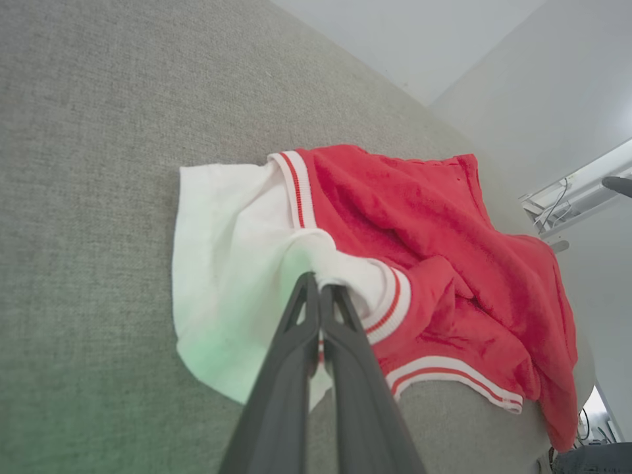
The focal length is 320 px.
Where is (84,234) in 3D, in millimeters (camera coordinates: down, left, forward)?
(-1, 82, 115)

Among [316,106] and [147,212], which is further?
[316,106]

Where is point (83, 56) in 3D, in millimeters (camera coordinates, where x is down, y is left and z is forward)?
(-82, 106, 142)

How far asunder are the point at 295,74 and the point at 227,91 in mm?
78

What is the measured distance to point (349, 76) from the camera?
30.1cm

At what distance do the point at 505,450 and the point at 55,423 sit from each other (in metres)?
0.255

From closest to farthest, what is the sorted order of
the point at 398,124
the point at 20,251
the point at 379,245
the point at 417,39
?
the point at 20,251 < the point at 379,245 < the point at 398,124 < the point at 417,39

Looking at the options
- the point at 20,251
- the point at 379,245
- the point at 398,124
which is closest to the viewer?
the point at 20,251

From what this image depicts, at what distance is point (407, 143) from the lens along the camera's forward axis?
1.003 feet

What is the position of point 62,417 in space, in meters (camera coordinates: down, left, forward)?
(0.053, 0.075, 0.095)

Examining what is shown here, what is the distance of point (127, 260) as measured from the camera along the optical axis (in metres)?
0.120

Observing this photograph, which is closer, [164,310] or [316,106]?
[164,310]

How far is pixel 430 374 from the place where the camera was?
195mm

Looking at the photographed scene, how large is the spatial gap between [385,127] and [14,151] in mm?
258

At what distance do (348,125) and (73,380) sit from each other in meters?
0.224

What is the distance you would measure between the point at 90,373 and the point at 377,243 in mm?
151

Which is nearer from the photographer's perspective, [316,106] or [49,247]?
[49,247]

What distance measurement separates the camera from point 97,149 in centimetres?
12.8

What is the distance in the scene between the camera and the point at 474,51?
2.118ft

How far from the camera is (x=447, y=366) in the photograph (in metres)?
0.205

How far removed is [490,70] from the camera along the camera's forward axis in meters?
0.737

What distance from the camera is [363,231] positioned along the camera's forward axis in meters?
0.197

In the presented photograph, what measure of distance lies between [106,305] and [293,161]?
106 millimetres
